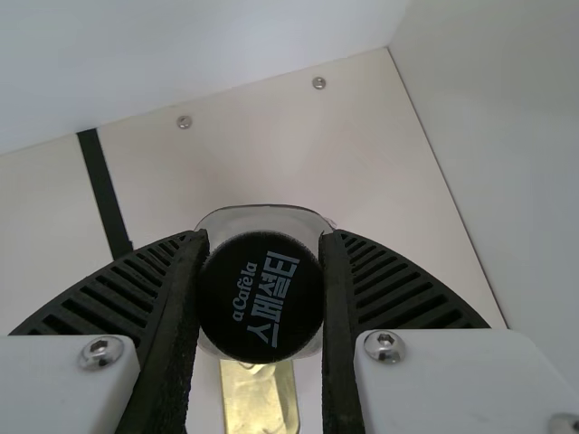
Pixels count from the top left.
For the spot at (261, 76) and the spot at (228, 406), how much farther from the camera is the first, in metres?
Approximately 0.092 m.

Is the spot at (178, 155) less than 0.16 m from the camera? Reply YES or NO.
NO

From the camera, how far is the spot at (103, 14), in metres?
Roughly 0.221 m.

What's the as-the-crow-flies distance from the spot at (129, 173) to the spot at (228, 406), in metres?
Close to 0.218 m.

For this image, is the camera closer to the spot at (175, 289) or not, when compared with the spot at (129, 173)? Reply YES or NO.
YES

